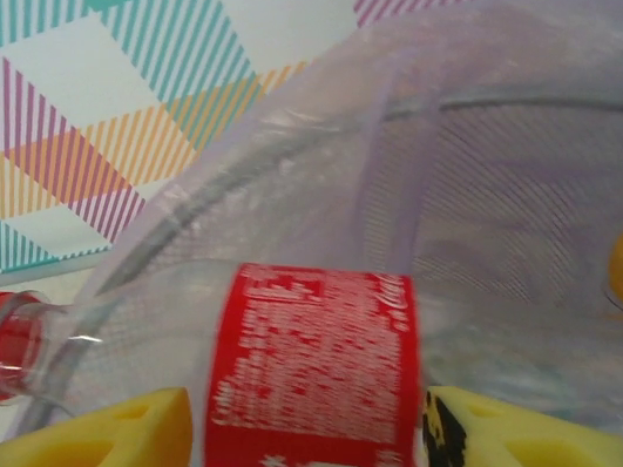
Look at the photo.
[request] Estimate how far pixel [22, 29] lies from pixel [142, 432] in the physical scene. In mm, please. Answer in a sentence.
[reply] The Euclidean distance from pixel [142, 432] to pixel [22, 29] measures 360 mm.
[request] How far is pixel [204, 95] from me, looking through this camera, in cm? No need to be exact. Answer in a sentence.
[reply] The distance between the lens and pixel [204, 95] is 39 cm.
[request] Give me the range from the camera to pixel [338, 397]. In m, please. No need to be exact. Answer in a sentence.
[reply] Measured from the camera, pixel [338, 397] is 0.09 m away.
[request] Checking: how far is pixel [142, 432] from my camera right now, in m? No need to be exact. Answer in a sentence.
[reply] Pixel [142, 432] is at a depth of 0.07 m.
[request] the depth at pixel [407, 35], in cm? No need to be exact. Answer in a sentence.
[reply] Relative to the camera, pixel [407, 35] sits at a depth of 14 cm.
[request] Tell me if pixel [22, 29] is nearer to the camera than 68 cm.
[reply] Yes
